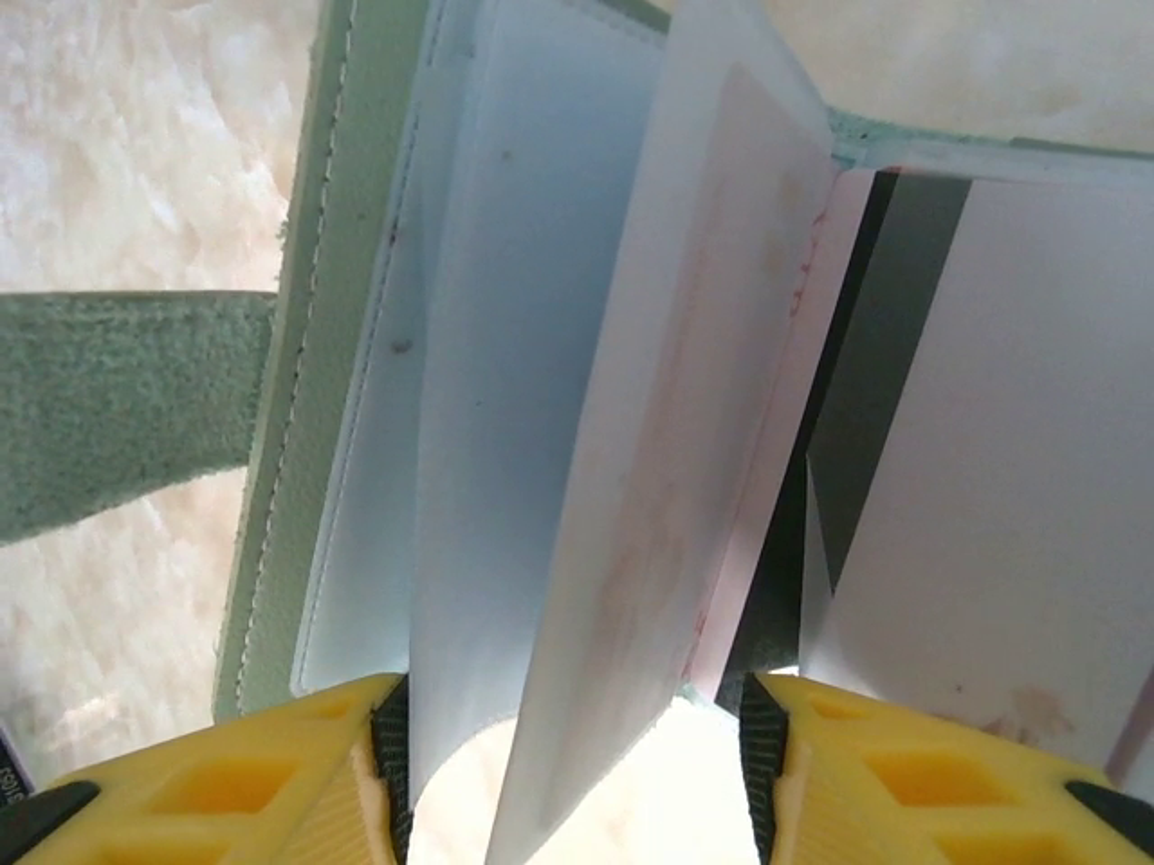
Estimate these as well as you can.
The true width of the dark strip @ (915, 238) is 1.0cm.
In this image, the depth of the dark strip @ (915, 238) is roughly 9.6cm.
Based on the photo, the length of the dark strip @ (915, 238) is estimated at 4.9cm.
